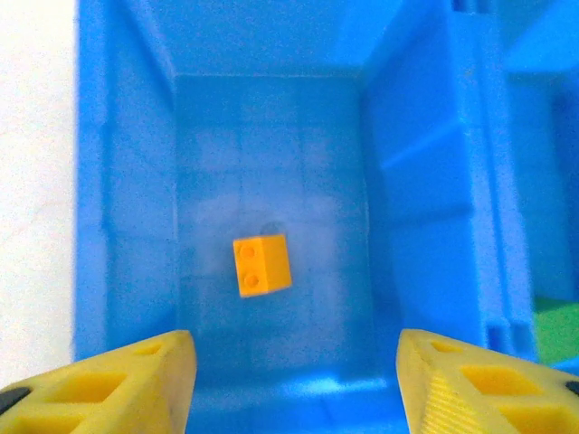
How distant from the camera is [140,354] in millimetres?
78

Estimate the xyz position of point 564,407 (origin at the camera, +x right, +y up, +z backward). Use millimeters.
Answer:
(44, -31, -57)

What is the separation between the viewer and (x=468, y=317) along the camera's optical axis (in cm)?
14.2

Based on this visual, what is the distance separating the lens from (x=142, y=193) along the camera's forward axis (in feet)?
0.551

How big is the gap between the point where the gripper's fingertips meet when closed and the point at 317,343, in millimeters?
146

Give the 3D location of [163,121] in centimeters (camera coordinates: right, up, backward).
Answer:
(-7.4, 5.6, -20.8)

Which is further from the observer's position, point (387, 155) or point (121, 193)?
point (387, 155)

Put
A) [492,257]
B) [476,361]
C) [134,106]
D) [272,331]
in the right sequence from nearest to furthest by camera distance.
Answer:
1. [476,361]
2. [492,257]
3. [134,106]
4. [272,331]

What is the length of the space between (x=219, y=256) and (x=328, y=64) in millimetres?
146

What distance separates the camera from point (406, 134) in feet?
0.617

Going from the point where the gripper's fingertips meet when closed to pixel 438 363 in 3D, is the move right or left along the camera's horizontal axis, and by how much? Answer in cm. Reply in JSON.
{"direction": "right", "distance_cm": 2.8}

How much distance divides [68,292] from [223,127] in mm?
142

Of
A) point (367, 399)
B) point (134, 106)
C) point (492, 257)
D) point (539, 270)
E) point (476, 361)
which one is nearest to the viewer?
point (476, 361)

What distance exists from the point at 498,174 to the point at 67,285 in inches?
9.46

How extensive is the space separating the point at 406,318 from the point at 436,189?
0.076m

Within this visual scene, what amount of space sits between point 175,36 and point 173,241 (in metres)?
0.119

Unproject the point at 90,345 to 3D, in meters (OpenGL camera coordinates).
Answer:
(-0.067, -0.043, -0.118)

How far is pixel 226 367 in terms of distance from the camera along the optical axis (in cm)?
22.2

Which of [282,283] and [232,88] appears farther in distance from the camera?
[232,88]

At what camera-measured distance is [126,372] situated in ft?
0.231

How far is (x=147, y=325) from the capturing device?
162 millimetres

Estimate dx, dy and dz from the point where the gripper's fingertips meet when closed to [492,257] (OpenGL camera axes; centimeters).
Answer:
(7.6, 1.9, -4.2)

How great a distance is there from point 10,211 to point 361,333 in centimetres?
23.5

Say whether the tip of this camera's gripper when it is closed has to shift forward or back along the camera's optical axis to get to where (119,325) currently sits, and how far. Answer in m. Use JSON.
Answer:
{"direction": "forward", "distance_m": 0.039}

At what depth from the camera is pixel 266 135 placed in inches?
9.45

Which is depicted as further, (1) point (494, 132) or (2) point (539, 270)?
(2) point (539, 270)

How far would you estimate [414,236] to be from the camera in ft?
0.603
